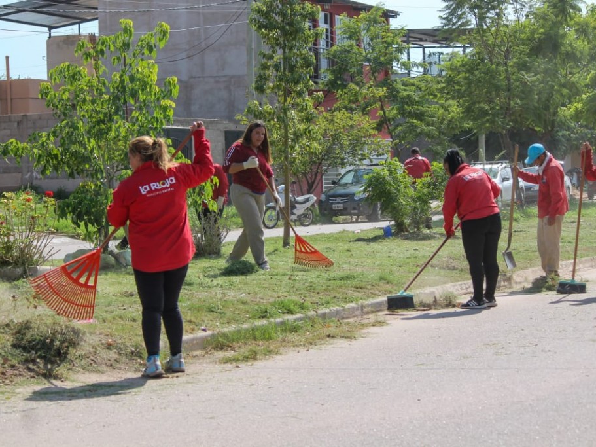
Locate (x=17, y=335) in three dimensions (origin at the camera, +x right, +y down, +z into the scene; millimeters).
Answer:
(-2288, 912, 6996)

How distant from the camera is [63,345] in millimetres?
6925

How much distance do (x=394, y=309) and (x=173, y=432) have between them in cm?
495

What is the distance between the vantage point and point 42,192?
25294 mm

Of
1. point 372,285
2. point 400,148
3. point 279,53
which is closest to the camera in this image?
point 372,285

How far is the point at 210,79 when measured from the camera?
3601 cm

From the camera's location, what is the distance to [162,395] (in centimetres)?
609

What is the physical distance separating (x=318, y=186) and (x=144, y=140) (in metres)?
27.1

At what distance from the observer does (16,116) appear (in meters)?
26.1

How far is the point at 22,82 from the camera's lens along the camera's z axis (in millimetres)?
36831

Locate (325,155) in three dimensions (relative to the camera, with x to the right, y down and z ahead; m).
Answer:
(0.89, -2.20, 27.60)

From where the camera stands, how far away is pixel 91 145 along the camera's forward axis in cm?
1095

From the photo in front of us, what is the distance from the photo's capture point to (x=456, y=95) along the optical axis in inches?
1079

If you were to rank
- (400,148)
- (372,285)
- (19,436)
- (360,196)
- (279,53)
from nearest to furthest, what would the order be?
(19,436) < (372,285) < (279,53) < (360,196) < (400,148)

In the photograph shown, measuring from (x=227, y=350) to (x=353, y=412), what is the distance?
2555 mm

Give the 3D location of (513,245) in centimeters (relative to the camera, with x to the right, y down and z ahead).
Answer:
(383, 40, 1516)

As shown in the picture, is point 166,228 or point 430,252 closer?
point 166,228

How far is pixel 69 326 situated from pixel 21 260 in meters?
3.35

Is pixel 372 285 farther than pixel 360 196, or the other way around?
pixel 360 196

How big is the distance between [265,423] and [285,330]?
3.17 metres

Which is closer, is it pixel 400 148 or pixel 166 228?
pixel 166 228

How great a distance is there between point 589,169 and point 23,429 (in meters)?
8.14

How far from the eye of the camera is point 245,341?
7987 millimetres
